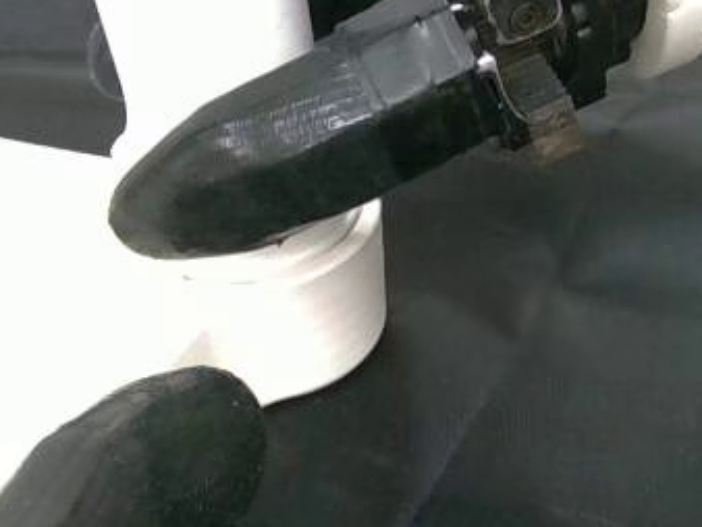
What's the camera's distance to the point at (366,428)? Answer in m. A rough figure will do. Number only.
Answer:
0.18
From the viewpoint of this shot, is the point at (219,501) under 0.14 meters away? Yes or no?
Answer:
yes
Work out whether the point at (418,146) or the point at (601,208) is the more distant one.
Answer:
point at (601,208)
